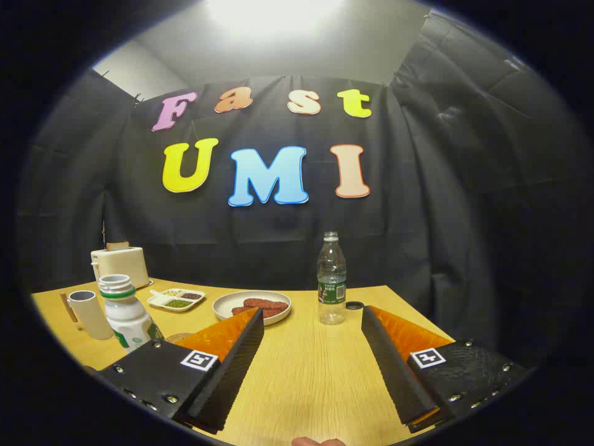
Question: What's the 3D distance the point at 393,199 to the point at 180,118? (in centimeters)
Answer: 134.8 centimetres.

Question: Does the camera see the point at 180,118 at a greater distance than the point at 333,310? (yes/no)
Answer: Yes.

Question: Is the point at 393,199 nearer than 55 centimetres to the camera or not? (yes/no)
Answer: No.

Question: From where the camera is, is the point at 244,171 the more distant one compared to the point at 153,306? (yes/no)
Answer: Yes.

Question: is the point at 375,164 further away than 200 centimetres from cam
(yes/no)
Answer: No.

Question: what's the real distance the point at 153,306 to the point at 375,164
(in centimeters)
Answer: 110.6 centimetres.

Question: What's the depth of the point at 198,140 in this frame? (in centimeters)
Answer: 93.3 centimetres.

